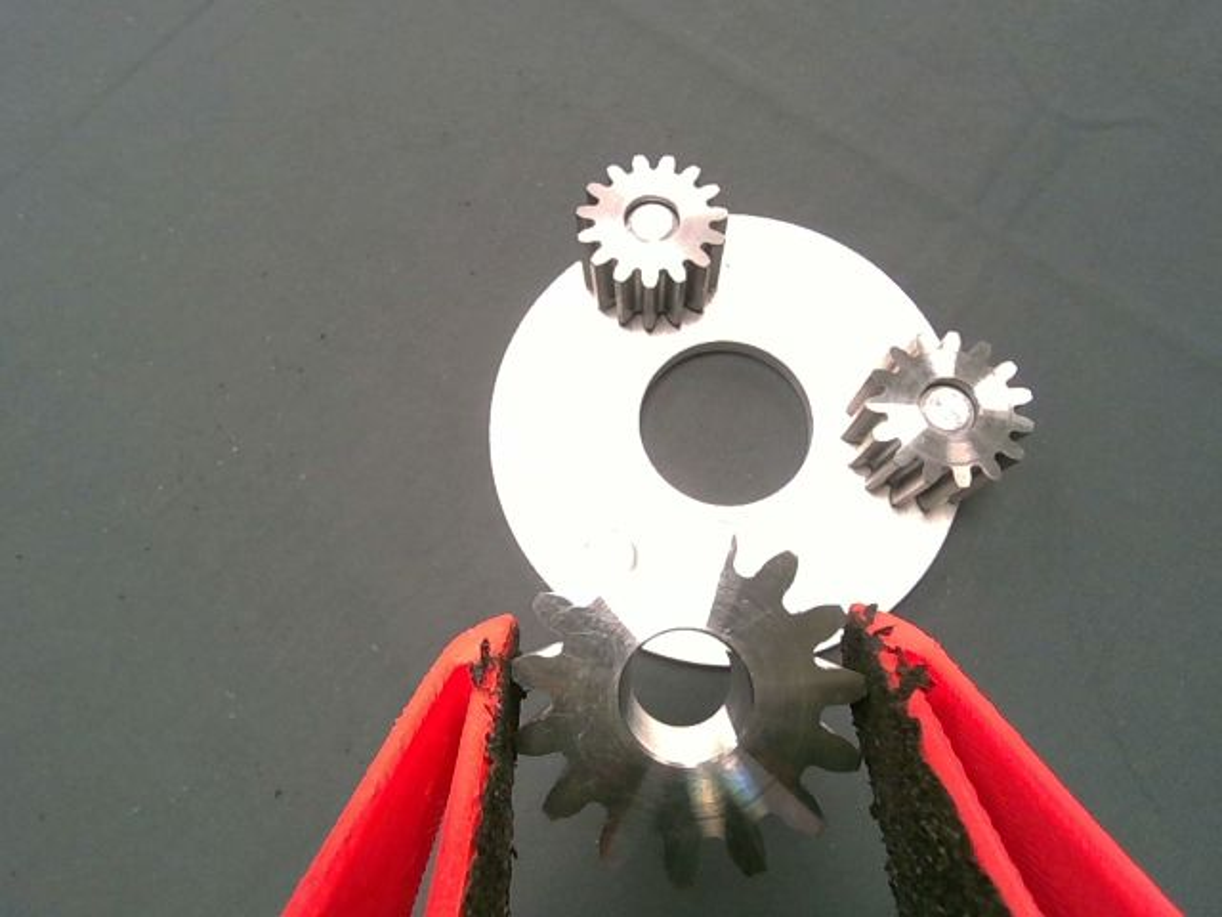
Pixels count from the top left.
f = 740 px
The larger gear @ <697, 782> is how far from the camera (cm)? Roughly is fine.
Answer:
8 cm.
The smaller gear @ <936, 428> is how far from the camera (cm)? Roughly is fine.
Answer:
19 cm.
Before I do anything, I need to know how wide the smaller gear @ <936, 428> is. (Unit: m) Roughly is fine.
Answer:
I'd put it at 0.05 m.
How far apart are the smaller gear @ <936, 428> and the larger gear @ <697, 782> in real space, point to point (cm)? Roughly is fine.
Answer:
Roughly 13 cm in a straight line.
